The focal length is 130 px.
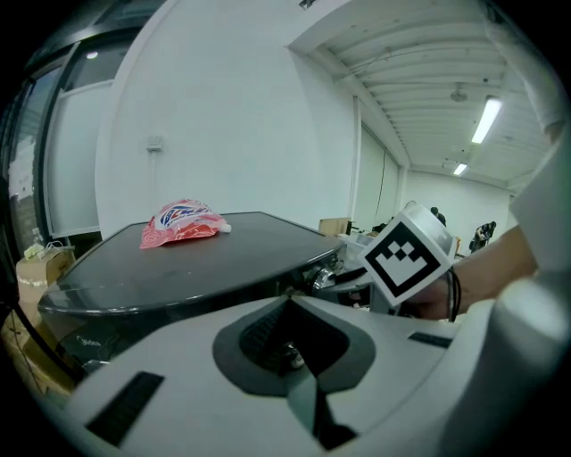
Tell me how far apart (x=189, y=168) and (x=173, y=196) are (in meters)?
0.184

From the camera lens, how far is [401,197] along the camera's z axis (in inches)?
127.10

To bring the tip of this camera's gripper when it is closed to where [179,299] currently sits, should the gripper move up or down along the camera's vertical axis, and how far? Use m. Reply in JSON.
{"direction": "down", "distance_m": 0.018}

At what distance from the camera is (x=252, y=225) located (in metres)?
0.414

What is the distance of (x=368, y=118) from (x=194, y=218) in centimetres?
263.4

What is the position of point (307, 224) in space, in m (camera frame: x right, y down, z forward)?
(0.203, -0.055, 1.262)

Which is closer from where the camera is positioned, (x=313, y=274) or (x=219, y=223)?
(x=313, y=274)

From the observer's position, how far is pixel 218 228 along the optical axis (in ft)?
1.026

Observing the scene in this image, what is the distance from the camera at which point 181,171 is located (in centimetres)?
60.5

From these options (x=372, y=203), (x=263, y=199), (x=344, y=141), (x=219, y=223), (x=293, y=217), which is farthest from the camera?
(x=372, y=203)

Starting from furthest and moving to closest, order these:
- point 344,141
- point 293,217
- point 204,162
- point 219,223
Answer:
point 344,141 → point 293,217 → point 204,162 → point 219,223

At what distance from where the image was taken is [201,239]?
0.274 m

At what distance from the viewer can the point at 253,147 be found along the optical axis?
2.622 feet

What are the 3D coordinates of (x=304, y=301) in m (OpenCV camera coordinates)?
(0.014, 0.054, 0.096)

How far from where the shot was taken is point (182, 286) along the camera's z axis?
0.129 metres

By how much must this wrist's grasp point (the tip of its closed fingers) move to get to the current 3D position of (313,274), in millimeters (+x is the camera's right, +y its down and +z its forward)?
(40, 23, 115)

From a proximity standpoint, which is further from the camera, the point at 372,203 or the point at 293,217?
the point at 372,203

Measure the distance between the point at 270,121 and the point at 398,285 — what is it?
3.622ft

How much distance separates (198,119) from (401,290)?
3.387ft

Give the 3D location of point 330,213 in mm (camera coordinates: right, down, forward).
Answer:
(494, -184, 1442)

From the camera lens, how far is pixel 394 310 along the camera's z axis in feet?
0.320

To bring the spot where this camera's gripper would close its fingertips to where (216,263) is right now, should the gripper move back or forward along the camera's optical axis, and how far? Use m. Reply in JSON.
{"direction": "forward", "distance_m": 0.077}

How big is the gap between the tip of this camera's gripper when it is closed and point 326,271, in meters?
0.141

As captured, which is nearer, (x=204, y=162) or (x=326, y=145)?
(x=204, y=162)

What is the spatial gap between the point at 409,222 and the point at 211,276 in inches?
8.65

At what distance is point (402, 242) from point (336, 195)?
1.472 meters

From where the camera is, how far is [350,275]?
234mm
